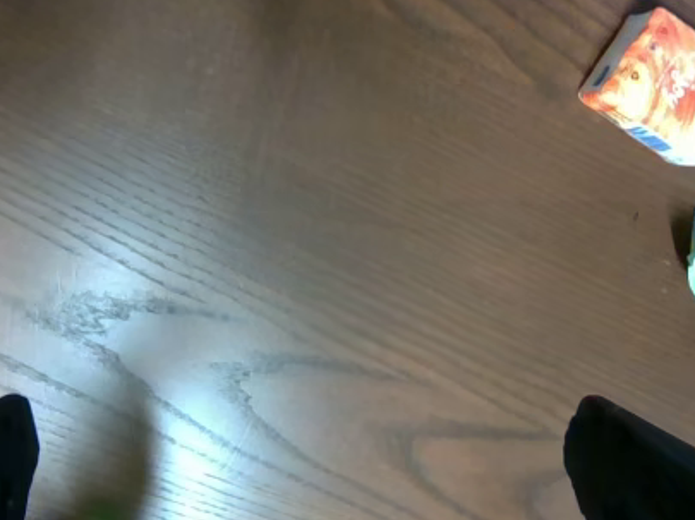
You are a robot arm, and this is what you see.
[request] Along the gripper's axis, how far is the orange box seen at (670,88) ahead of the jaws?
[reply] 8.5 in
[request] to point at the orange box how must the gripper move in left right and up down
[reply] right: 7.5 in, up: 0.5 in
